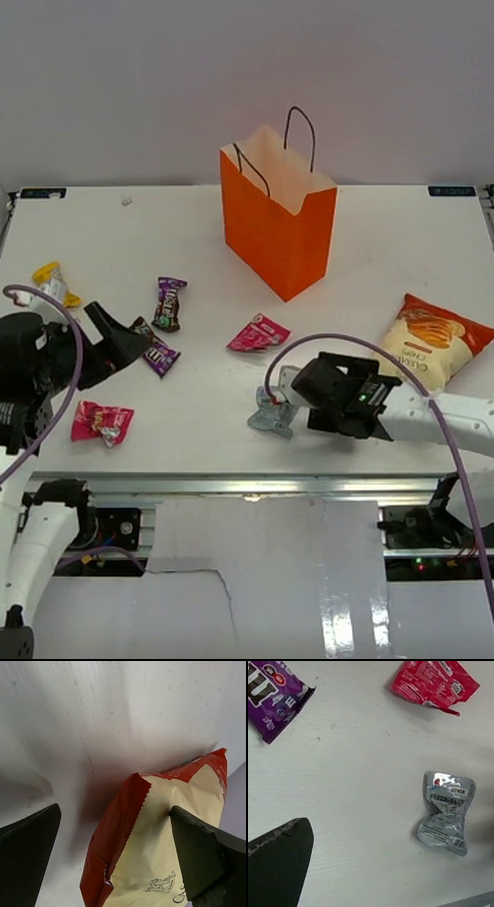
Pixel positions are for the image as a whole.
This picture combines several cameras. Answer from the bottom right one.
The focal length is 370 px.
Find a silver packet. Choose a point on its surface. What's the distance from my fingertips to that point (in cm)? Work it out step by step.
Where the fingertips would meet: pixel (410, 828), depth ≈ 14.9 cm
Silver packet: pixel (447, 811), depth ≈ 43.1 cm
Ahead = object depth - fingertip depth = 43.1 - 14.9 = 28.2 cm
Right of the fingertips ≈ 3.3 cm
Down from the fingertips ≈ 1.3 cm
Distance = sqrt(ahead^2 + right^2 + down^2) = sqrt(28.2^2 + 3.3^2 + 1.3^2) = 28.4 cm
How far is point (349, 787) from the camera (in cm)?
36.5
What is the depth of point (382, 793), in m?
0.391
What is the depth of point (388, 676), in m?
0.392
